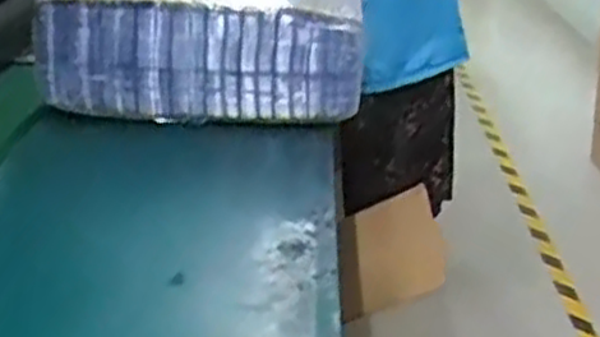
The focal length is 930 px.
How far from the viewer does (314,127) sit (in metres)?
1.146

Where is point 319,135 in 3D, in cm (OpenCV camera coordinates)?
(2.4, -4.0, 113.4)

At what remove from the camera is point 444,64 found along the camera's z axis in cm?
209.6

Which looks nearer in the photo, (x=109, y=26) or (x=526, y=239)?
(x=109, y=26)

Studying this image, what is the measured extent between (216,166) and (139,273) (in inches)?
9.11

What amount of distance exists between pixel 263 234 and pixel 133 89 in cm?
33.7

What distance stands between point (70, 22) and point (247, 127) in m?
0.239

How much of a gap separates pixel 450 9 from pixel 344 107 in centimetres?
94.1

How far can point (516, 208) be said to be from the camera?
277.8cm

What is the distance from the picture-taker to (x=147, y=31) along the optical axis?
109.1 cm

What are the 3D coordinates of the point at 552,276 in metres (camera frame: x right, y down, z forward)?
(0.668, 0.286, 2.453)

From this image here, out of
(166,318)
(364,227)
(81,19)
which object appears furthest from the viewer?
(364,227)

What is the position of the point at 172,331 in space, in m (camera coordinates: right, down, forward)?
(-0.101, 0.130, 0.747)

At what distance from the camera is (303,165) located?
1.048 meters

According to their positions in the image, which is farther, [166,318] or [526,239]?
[526,239]

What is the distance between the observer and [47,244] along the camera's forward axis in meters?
0.800

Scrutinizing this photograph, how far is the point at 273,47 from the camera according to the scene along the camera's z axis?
1093 mm

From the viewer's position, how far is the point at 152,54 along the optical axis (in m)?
1.102

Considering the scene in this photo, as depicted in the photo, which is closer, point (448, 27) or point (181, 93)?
point (181, 93)

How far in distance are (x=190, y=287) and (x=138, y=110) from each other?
39.9 centimetres

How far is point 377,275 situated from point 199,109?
0.889 meters

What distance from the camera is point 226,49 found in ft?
3.588

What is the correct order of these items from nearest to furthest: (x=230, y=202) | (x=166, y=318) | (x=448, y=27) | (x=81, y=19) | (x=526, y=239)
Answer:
(x=166, y=318) → (x=230, y=202) → (x=81, y=19) → (x=448, y=27) → (x=526, y=239)
